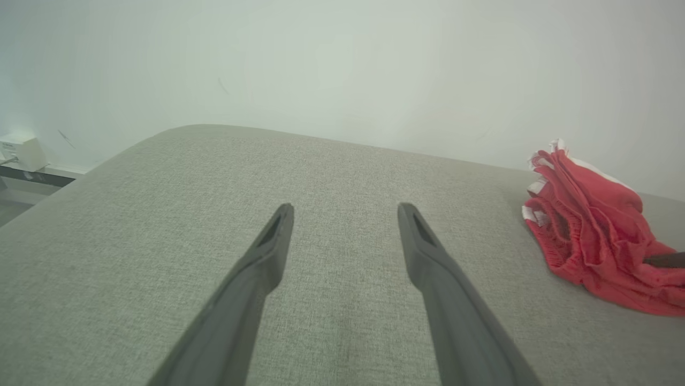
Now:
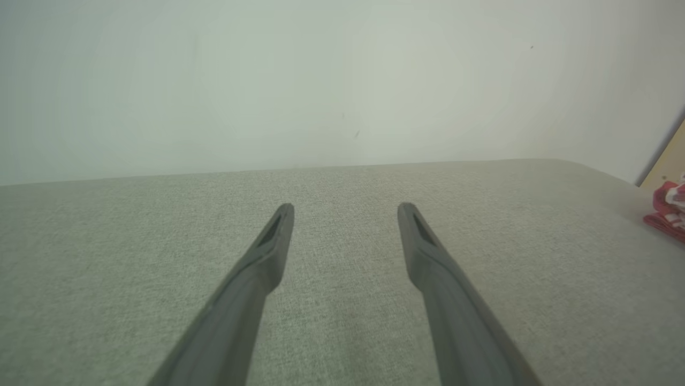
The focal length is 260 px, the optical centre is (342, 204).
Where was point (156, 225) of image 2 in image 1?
[357, 169]
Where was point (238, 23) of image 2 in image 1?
[413, 36]
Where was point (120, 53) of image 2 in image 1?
[325, 50]
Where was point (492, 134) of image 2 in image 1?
[625, 163]
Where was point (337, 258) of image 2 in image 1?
[473, 213]
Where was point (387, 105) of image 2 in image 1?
[519, 116]
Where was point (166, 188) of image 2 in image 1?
[353, 149]
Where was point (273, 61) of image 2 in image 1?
[431, 67]
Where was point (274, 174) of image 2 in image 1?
[420, 155]
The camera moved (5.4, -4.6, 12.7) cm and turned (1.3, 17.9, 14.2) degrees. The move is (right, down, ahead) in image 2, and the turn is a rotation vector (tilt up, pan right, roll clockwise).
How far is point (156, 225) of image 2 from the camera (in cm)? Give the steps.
Match in image 1: (357, 169)
Lens distortion: small
Corrected for the turn = (357, 169) rotated by (-1.3, -17.9, -14.2) degrees = (266, 181)
Parallax in x = 266 - 156 = 110 px
Pixels from centre = 266 - 342 = -76 px
Depth = (focal length * move right - pixels from centre * move ahead) / parallax = (260 * 5.4 - (-76) * 12.7) / 110 = (1404 - (-965.2)) / 110 = 2369.2 / 110 = 21.5 cm
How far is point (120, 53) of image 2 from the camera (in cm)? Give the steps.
Match in image 1: (325, 50)
Lens distortion: too large to triangulate
Estimated depth: about 35.4 cm
